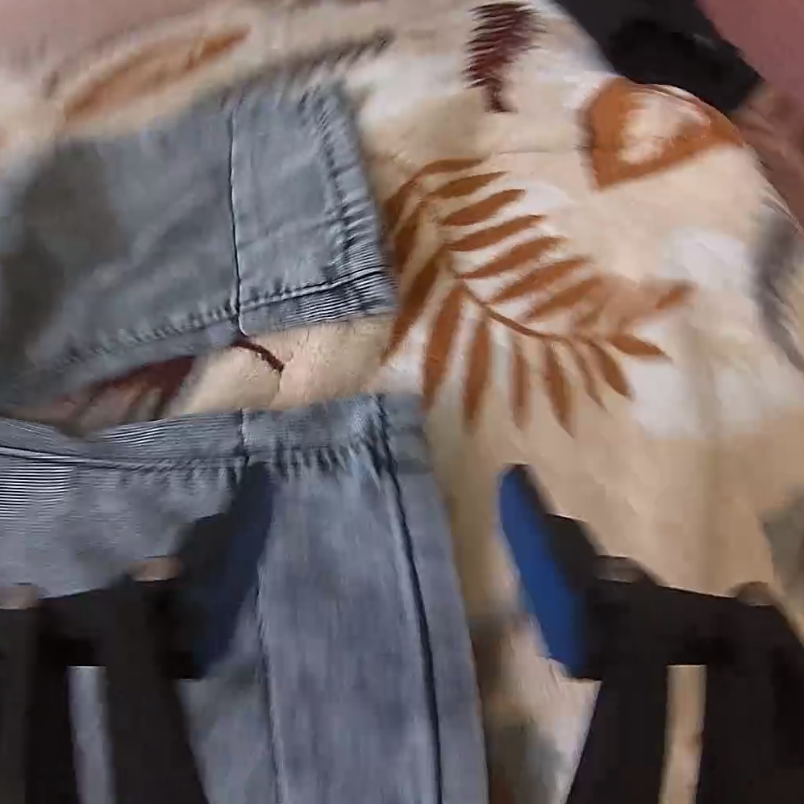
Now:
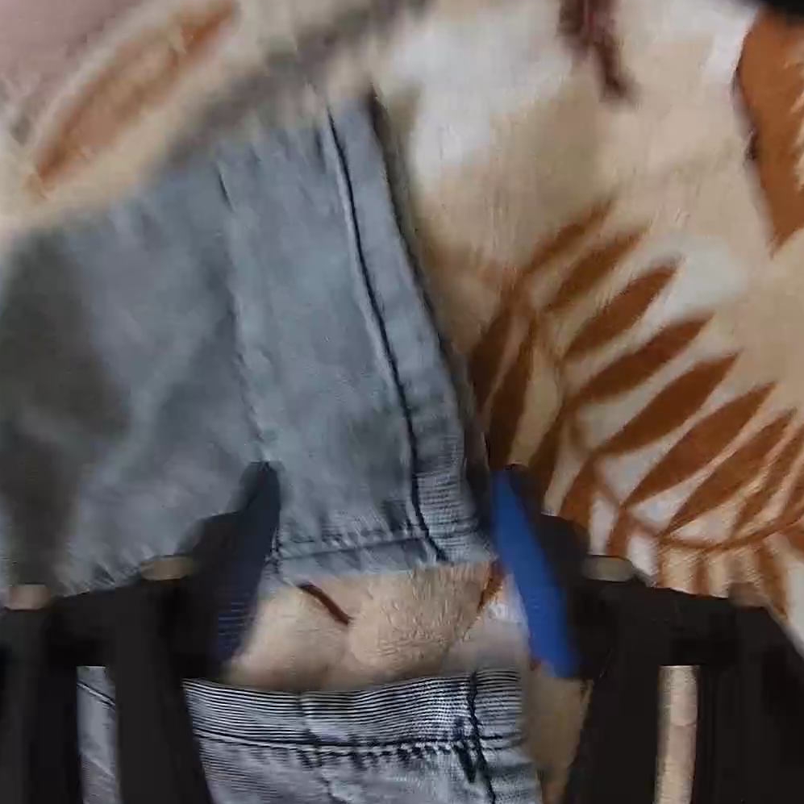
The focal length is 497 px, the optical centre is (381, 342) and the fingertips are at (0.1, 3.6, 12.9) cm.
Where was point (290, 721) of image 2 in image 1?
[226, 433]
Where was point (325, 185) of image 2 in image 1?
[304, 125]
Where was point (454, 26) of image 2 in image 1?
[399, 61]
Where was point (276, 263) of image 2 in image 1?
[264, 162]
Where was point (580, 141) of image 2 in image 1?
[467, 126]
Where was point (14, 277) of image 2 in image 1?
[48, 162]
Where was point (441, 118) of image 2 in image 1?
[382, 101]
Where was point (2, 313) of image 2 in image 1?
[32, 183]
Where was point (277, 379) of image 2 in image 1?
[255, 217]
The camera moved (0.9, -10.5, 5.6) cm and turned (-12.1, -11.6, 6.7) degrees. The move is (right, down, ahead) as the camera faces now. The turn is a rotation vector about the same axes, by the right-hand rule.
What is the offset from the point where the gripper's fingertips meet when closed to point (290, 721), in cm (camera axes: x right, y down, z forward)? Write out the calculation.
Match in image 1: (226, 433)
Lens distortion: too large to triangulate
Depth by eye ≈ 11.3 cm
Right of the camera ≈ -2.7 cm
Down from the camera ≈ 11.2 cm
From the fingertips = (right, down, depth) - fingertips = (-2.7, 11.2, 11.3) - (0.1, 3.6, 12.9) = (-2.8, 7.6, -1.6) cm
Between the fingers? no
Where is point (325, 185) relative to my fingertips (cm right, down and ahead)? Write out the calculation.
Match in image 1: (304, 125)
Lens distortion: too large to triangulate
Depth by eye ≈ 15.3 cm
Right of the camera ≈ -1.8 cm
Down from the camera ≈ -5.1 cm
From the fingertips = (right, down, depth) - fingertips = (-1.8, -5.1, 15.3) - (0.1, 3.6, 12.9) = (-1.9, -8.7, 2.4) cm
Between the fingers? no
